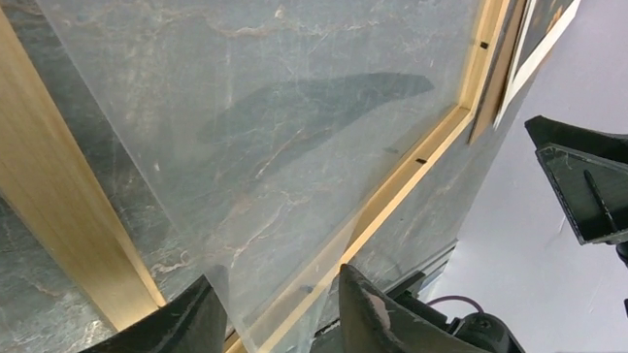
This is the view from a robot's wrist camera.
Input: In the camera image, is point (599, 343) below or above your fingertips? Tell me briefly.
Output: In the camera image, point (599, 343) is below the fingertips.
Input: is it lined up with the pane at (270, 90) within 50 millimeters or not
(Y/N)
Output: Y
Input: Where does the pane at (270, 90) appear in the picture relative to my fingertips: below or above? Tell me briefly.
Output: The pane at (270, 90) appears above the fingertips in the picture.
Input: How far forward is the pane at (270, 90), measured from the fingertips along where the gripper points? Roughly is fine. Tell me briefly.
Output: That'd be 64 millimeters.
